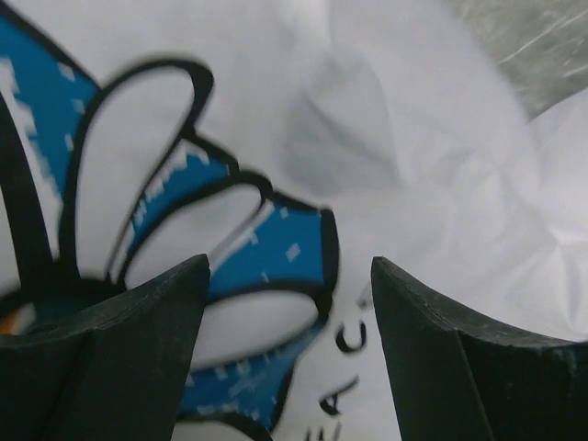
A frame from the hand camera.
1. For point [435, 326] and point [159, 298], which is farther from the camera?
That's point [159, 298].
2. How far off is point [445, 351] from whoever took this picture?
Roughly 7.2 centimeters from the viewpoint.
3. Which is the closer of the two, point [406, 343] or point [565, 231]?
Should be point [406, 343].
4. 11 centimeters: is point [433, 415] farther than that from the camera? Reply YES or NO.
NO
